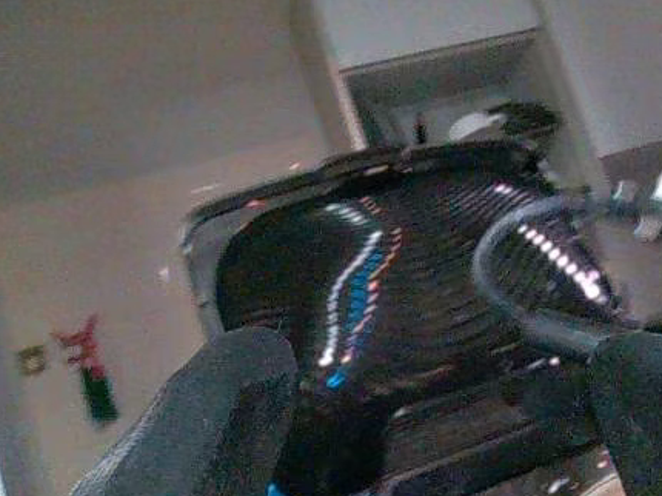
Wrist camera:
Operator: What depth would a depth sensor at the camera report for the raised dark lid at (388,267) in cm? Just the number.
Robot: 70.5
Operator: Is point (348,350) further back in the scene than point (253,395)? Reply YES or NO.
Robot: YES
Operator: Distance from point (237,387) to point (200,484) in cm? Just the number.
Robot: 1.6
Operator: Say the depth of point (200,484). Measure in cm. Just the number.
Robot: 6.3
Operator: Say how far the raised dark lid at (388,267) is from point (641,375). Measure in cm. Just the number.
Robot: 62.6
Operator: If you measured from the camera, would point (593,384) or point (237,387) be closer?
Robot: point (237,387)
Operator: From where this photo was taken, how far away is point (641,375) in cm? Just the number.
Robot: 8.0
